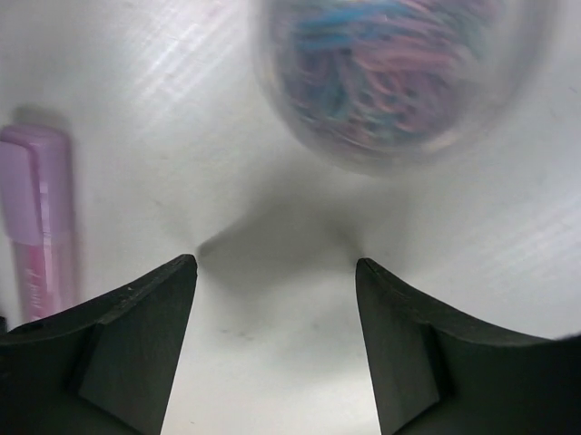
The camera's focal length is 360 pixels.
Tell me the distance between the surface at (380, 76) and the surface at (572, 153). I need it in meters. No need to be exact. Answer in a sentence.
Answer: That's roughly 0.07 m.
Which one is closer up, the surface at (326, 384) or the pink marker near (35, 227)? Tell me briefly.
Answer: Looks like the pink marker near (35, 227).
how far away is the surface at (348, 141) from the pink marker near (35, 227)
I need it in meters. No need to be exact. Tell me briefly.
Answer: 0.12 m
